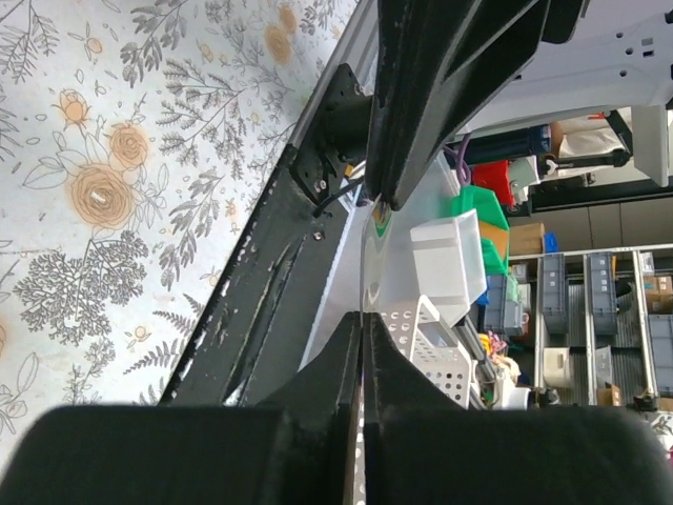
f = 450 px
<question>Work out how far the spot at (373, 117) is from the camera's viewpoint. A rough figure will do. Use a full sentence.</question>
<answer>In this image, the depth of the spot at (373, 117) is roughly 12 centimeters.</answer>
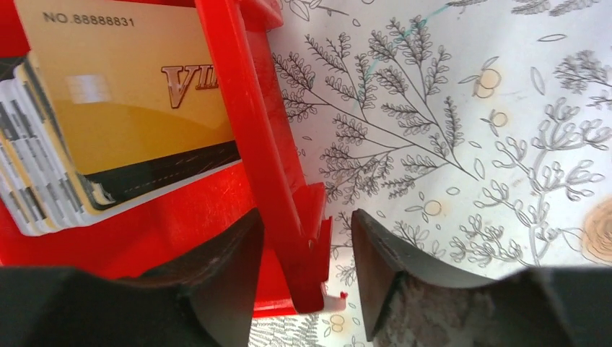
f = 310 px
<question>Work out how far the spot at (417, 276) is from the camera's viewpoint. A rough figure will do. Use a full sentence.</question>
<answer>In this image, the depth of the spot at (417, 276) is roughly 7 centimeters.</answer>
